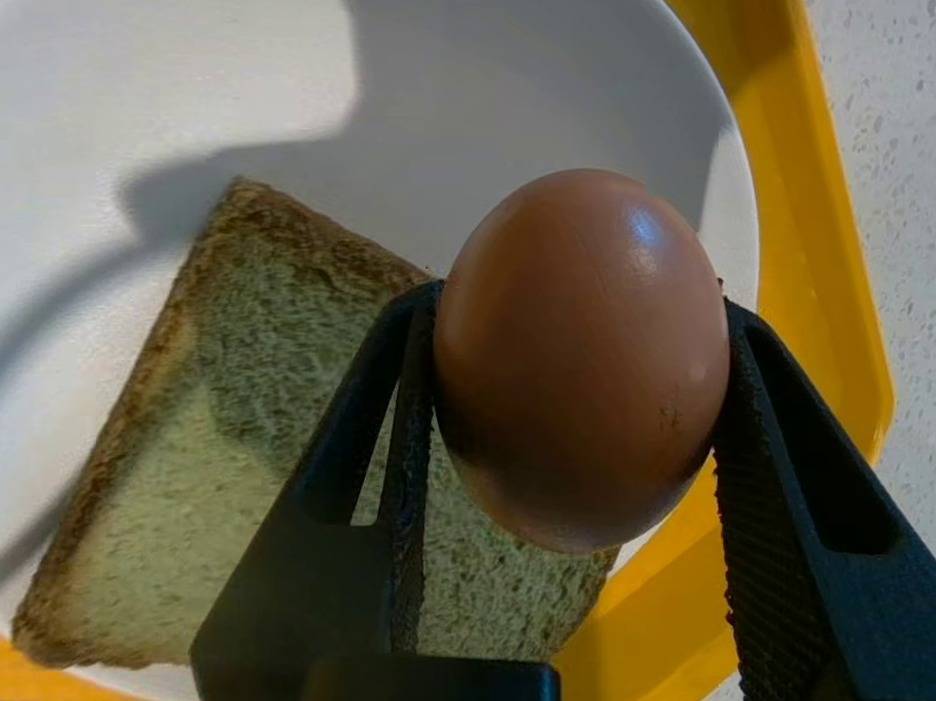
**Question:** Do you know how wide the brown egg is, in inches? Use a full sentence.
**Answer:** The breadth of the brown egg is about 1.5in.

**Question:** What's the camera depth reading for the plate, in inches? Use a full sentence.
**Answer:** The camera sees the plate at a depth of 5.6in.

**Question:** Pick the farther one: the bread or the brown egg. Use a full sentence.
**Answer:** Of the pair the bread and the brown egg, the one farther out is the bread.

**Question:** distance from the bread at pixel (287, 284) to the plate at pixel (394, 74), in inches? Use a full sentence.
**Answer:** Taking depth into account, the bread at pixel (287, 284) and the plate at pixel (394, 74) are 1.8in apart.

